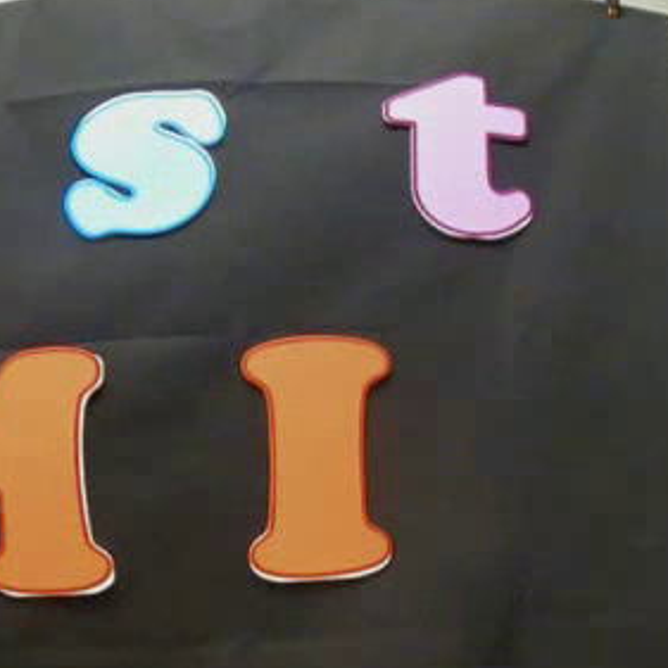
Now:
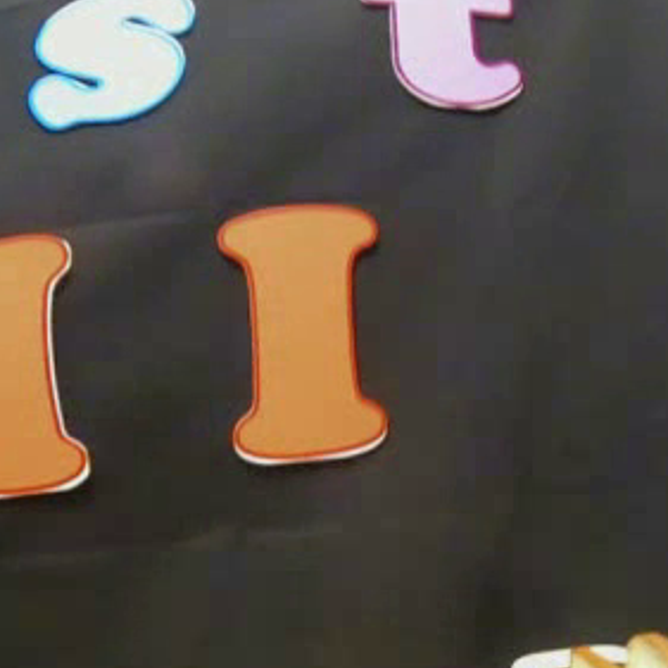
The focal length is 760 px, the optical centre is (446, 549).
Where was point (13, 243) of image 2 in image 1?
[47, 353]
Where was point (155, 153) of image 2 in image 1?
[185, 271]
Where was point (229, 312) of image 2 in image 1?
[249, 436]
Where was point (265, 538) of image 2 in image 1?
[274, 648]
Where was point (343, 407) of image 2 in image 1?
[352, 532]
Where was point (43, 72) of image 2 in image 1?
[80, 175]
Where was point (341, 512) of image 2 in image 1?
[345, 626]
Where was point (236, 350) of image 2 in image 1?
[254, 473]
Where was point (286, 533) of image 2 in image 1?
[294, 644]
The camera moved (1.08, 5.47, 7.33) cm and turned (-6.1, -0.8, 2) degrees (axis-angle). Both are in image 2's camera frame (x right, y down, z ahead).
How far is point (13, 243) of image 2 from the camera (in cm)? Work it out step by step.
In image 1: (47, 353)
Lens distortion: too large to triangulate
Depth ≈ 65.8 cm
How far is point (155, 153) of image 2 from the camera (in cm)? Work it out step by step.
In image 1: (185, 271)
Lens distortion: too large to triangulate
Depth ≈ 67.9 cm
